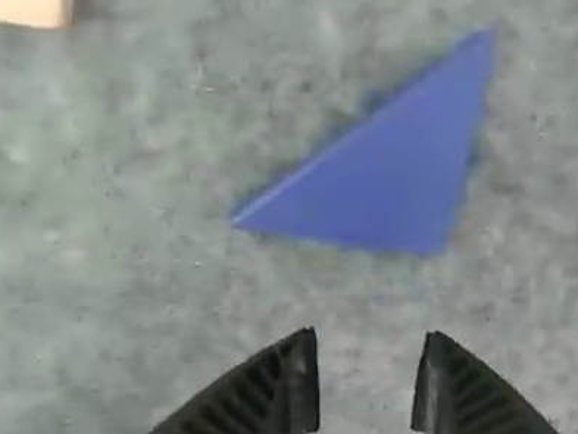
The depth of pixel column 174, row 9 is 0.135 m.
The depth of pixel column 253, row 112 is 0.140 m.
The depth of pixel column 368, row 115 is 0.141 m.
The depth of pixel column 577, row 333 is 0.157 m.
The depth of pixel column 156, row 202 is 0.145 m.
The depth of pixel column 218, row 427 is 0.101 m.
